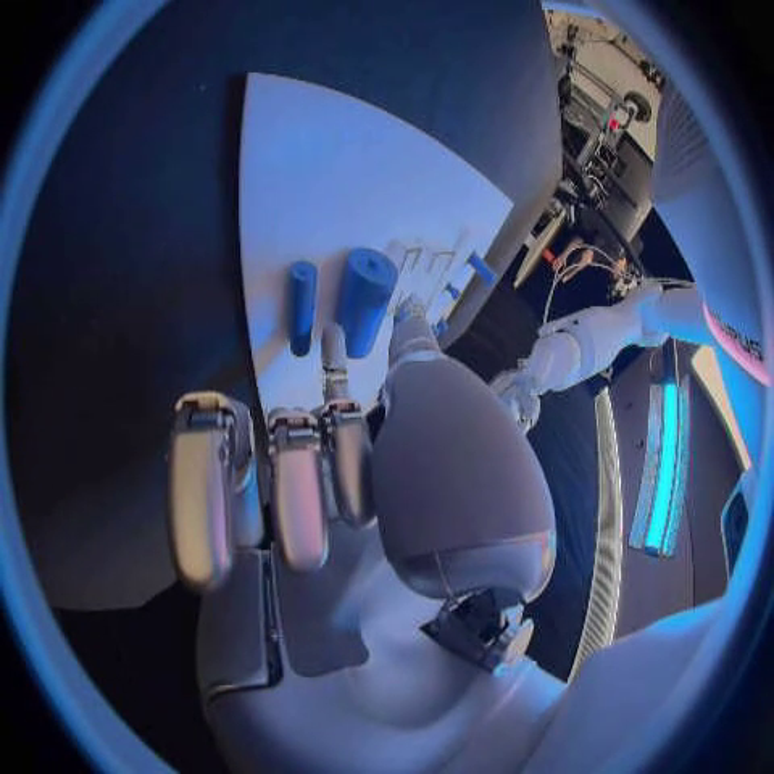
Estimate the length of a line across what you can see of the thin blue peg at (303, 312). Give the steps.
True size ≈ 4.7 cm
Edges: (303, 262), (303, 355)
Size in pixels = 355 - 262 = 93 px
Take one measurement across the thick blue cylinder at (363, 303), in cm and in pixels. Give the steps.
True size ≈ 3.0 cm
Edges: (340, 296), (385, 311)
Size in pixels = √((385 - 340)² + (311 - 296)²) = 47 px
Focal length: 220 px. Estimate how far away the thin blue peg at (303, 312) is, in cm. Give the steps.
Depth = focal length × true size / size in pixels = 220 × 4.7 / 93 = 11.1 cm
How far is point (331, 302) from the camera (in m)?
0.146
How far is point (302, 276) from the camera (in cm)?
9.7
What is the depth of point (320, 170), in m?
0.078
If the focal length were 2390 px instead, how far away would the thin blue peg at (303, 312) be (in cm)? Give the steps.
Depth = focal length × true size / size in pixels = 2390 × 4.7 / 93 = 120.8 cm
